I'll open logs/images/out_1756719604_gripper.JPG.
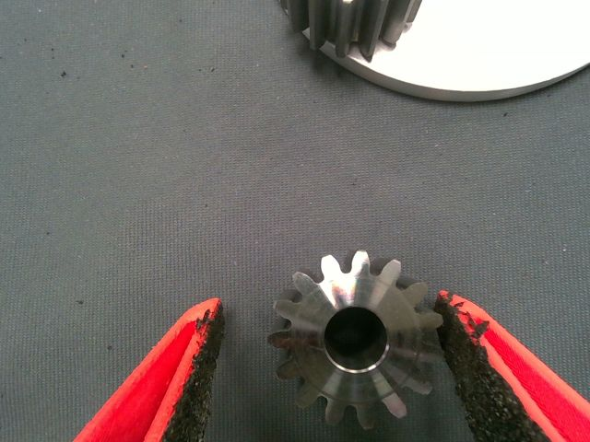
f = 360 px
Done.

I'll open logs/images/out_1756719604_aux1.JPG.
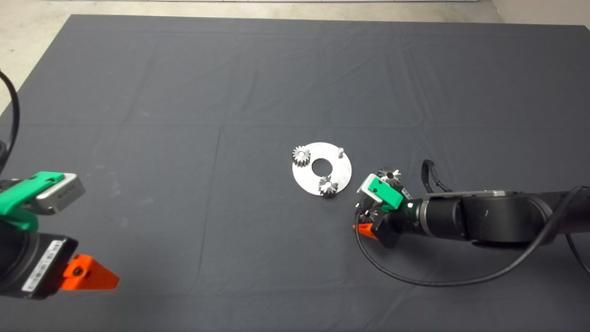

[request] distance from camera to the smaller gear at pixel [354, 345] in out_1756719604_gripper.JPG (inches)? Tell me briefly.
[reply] 3.6in, roughly.
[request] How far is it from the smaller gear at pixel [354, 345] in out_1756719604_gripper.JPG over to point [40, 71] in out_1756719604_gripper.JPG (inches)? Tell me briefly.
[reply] 5.2in
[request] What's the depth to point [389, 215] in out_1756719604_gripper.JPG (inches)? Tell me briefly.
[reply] 4.3in or so.
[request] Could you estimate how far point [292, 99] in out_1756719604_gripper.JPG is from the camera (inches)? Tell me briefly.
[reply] Somewhere near 4.4in.
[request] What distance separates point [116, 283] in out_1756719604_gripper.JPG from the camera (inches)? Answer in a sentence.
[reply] It's roughly 4.2in from the lens.
